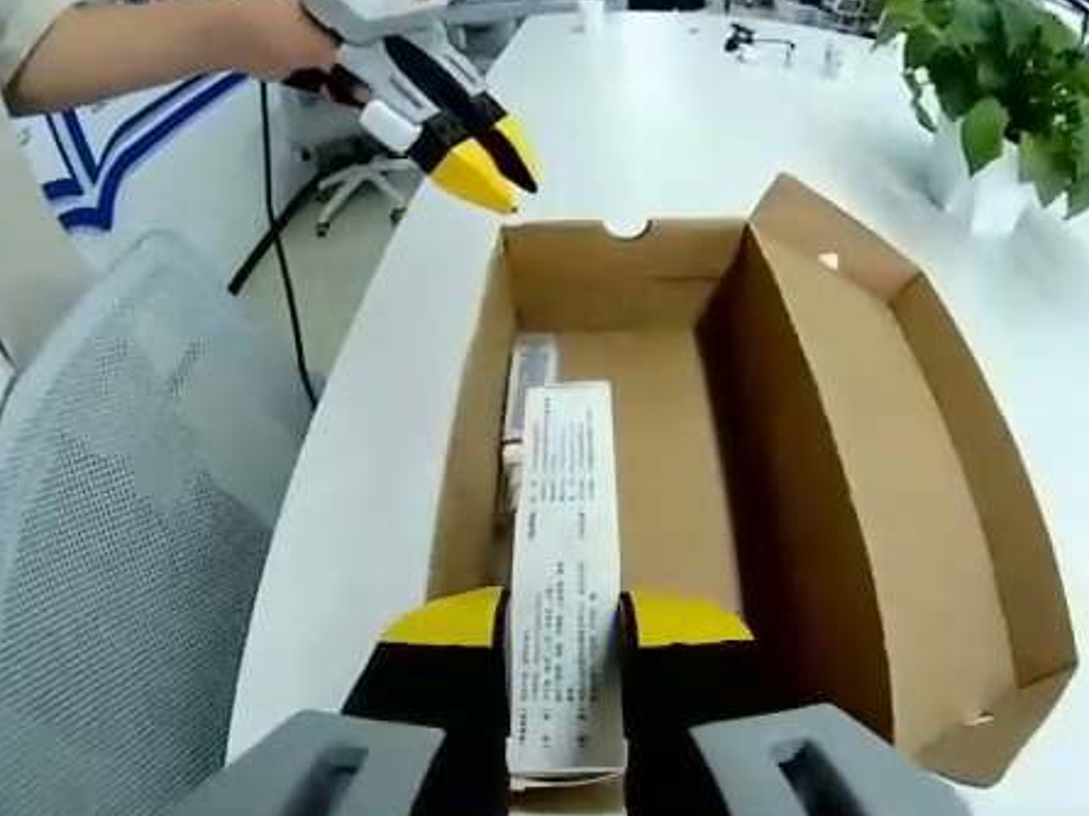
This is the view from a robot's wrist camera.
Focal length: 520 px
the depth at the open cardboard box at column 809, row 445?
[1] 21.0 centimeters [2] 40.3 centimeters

1

